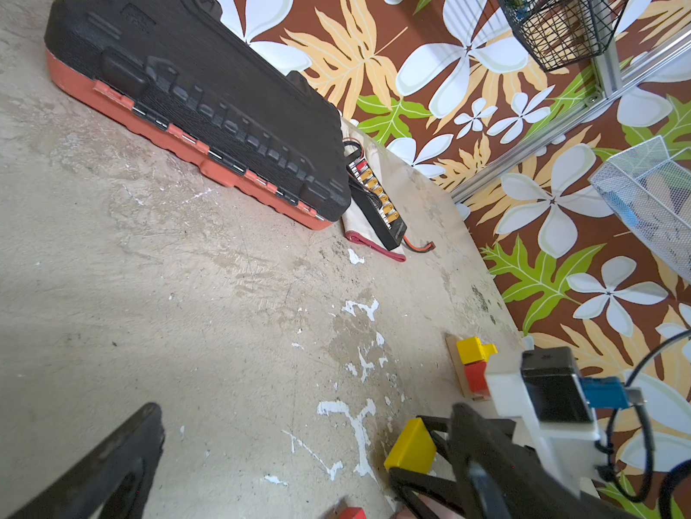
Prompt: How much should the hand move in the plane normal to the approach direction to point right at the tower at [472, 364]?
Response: Move the gripper 22.4 centimetres right and 20.4 centimetres down.

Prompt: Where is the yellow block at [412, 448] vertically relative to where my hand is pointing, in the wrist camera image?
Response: It's 15.3 centimetres down.

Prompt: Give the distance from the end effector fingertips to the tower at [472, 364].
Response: roughly 37.5 centimetres

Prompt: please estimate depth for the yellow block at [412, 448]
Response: Somewhere near 24.1 centimetres.

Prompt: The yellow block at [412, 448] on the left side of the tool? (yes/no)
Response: no

